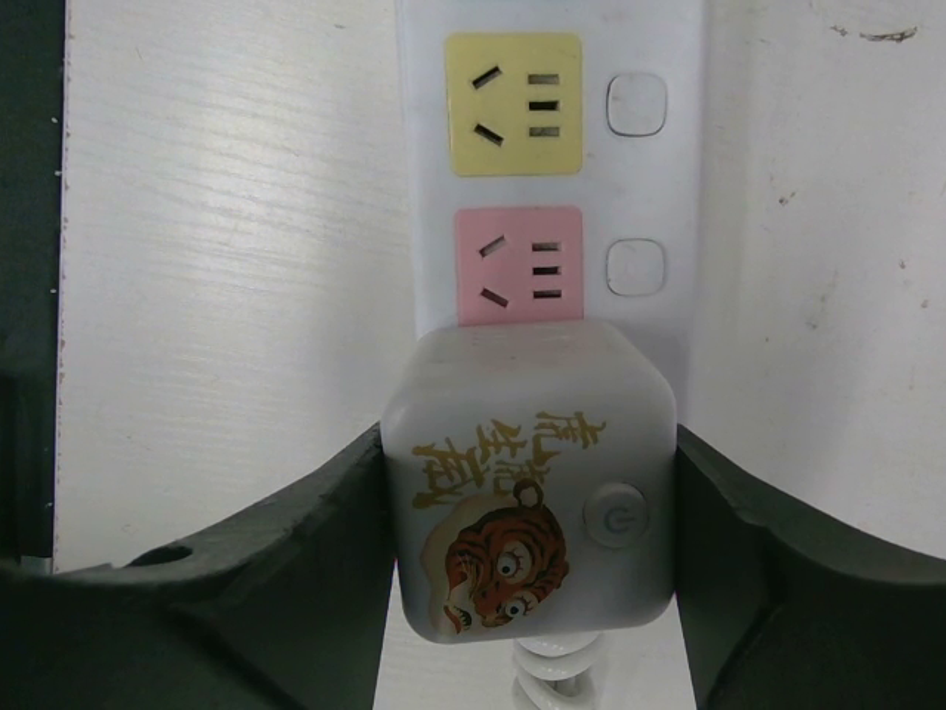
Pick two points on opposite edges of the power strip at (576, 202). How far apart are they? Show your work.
Physical span ~ 7.5 cm
Edge pixels: (413, 202), (698, 202)
Span in pixels = 698 - 413 = 285 px
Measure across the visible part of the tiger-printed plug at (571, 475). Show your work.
Physical span ~ 5.3 cm
Edge pixels: (391, 491), (672, 467)
Span in pixels = sqrt((672 - 391)**2 + (491 - 467)**2) = 282 px
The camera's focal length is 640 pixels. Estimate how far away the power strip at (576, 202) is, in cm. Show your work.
Distance from the camera = focal length * physical span / span in pixels = 640 * 7.5 / 285 = 16.8 cm
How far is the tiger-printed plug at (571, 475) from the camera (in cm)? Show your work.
Distance from the camera = focal length * physical span / span in pixels = 640 * 5.3 / 282 = 12.0 cm
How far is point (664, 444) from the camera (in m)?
0.12
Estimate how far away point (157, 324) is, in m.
0.20
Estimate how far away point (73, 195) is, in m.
0.18
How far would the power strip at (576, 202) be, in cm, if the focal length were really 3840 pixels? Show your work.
Distance from the camera = focal length * physical span / span in pixels = 3840 * 7.5 / 285 = 101.1 cm
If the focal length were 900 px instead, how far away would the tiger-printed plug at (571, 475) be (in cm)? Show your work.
Distance from the camera = focal length * physical span / span in pixels = 900 * 5.3 / 282 = 16.9 cm
